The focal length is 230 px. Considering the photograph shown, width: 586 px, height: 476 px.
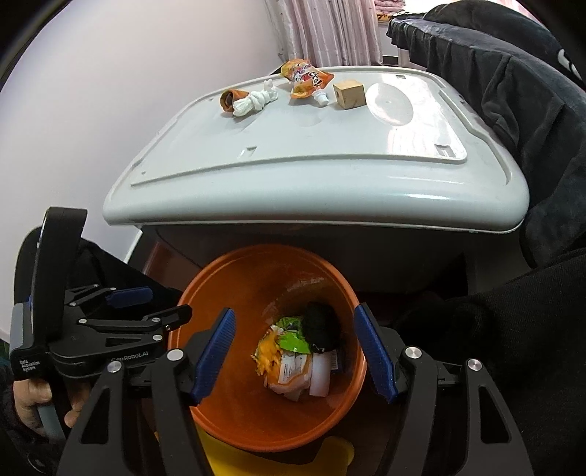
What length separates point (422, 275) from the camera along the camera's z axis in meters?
0.357

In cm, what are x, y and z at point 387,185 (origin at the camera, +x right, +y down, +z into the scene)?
(7.7, -5.8, 17.1)

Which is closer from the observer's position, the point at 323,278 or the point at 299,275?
the point at 323,278

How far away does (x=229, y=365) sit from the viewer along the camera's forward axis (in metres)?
0.359

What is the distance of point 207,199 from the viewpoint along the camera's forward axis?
0.214 metres

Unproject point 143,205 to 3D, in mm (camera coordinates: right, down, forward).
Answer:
(-203, -65, 246)

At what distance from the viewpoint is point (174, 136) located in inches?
14.59

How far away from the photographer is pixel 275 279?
33.5 cm

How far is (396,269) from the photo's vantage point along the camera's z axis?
35.2 cm

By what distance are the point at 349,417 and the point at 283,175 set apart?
18.25 inches

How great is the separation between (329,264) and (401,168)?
0.410 feet

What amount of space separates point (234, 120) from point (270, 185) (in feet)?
0.731

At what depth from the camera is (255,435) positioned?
7.99 inches

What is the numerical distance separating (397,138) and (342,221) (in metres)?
0.126

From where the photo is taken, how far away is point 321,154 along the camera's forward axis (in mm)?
208

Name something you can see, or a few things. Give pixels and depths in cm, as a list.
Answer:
- wrappers (293,370): 36.6 cm
- white lid (311,146): 22.6 cm

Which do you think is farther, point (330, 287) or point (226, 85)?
point (226, 85)

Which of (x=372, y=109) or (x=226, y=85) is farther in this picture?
(x=226, y=85)
